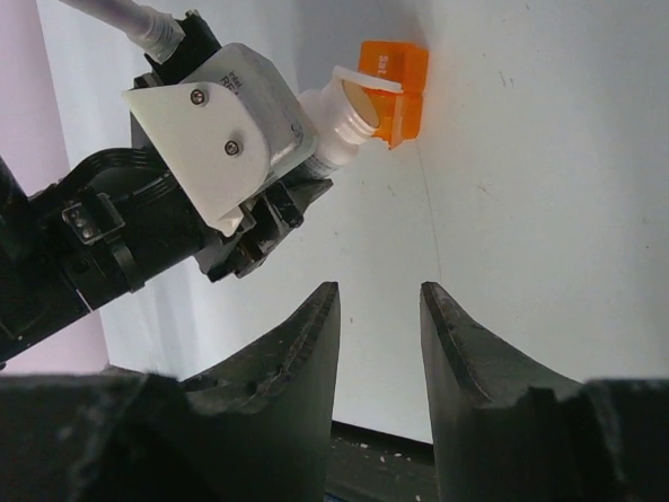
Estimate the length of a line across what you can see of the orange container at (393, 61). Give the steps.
Physical size ≈ 5.7 cm
Opposite edges: (384, 139), (396, 42)
Apparent size = √((396 - 384)² + (139 - 42)²) = 98 px
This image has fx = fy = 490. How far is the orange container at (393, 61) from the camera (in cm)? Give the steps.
Depth = focal length × physical size / apparent size = 490 × 5.7 / 98 = 28.5 cm
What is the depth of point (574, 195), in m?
0.253
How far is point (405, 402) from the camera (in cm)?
35.8
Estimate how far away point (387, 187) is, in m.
0.336
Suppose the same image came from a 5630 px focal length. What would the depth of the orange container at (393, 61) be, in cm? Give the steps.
Depth = focal length × physical size / apparent size = 5630 × 5.7 / 98 = 327.5 cm
